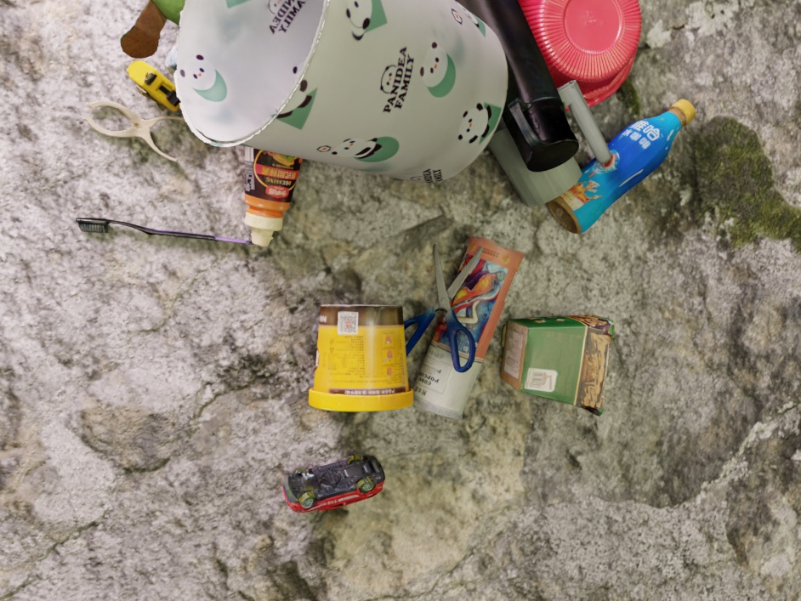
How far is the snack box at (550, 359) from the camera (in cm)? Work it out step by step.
Opposite edges: (501, 364), (607, 363)
True size ≈ 13.1 cm
Size in the image = √((607 - 501)² + (364 - 363)²) = 106 px
Focal length ≈ 780 px
Distance from the camera = focal length × true size / size in the image = 780 × 13.1 / 106 = 96.4 cm
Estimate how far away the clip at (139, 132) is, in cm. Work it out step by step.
Opposite edges: (88, 103), (177, 161)
True size ≈ 11.0 cm
Size in the image = √((177 - 88)² + (161 - 103)²) = 106 px
Distance from the camera = focal length × true size / size in the image = 780 × 11.0 / 106 = 80.9 cm
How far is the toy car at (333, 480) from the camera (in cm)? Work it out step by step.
Opposite edges: (284, 496), (384, 471)
True size ≈ 12.3 cm
Size in the image = √((384 - 284)² + (496 - 471)²) = 103 px
Distance from the camera = focal length × true size / size in the image = 780 × 12.3 / 103 = 93.1 cm
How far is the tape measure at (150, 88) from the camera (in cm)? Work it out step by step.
Opposite edges: (127, 67), (179, 104)
True size ≈ 6.6 cm
Size in the image = √((179 - 127)² + (104 - 67)²) = 64 px
Distance from the camera = focal length × true size / size in the image = 780 × 6.6 / 64 = 80.4 cm
